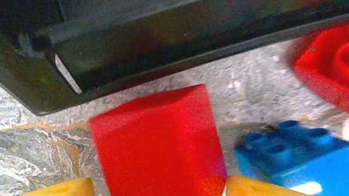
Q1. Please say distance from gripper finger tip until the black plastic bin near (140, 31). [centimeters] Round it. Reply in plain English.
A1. The black plastic bin near (140, 31) sits 6 cm from the gripper's fingertips.

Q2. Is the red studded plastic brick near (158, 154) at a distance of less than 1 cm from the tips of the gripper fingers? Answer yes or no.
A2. no

